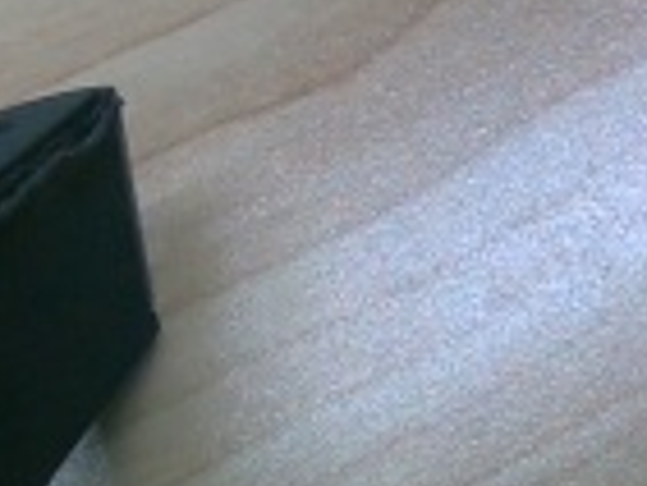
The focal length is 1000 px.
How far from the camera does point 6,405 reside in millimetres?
76

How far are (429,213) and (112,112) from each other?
0.111 feet

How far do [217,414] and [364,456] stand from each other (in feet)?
0.048

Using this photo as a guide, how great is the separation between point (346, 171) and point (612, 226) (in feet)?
0.093

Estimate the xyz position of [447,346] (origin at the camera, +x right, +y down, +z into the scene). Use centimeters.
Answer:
(1.2, 1.0, 9.9)

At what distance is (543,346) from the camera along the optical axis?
0.097 m

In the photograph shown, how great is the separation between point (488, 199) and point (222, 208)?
0.027 m

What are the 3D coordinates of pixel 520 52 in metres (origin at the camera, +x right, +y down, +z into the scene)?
(0.021, -0.021, 0.106)

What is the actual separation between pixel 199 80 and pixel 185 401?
34mm

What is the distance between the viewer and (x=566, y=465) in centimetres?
9.4

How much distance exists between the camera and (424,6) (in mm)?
110

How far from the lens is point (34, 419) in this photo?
7.9 centimetres

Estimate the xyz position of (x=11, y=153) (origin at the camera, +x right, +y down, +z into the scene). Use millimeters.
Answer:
(-21, -6, 76)

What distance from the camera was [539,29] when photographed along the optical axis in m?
0.106

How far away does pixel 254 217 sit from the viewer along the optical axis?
10.7 centimetres

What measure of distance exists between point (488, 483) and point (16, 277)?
1.80 inches

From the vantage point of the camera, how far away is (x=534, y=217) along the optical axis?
0.101 m

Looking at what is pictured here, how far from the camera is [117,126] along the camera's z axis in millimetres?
84
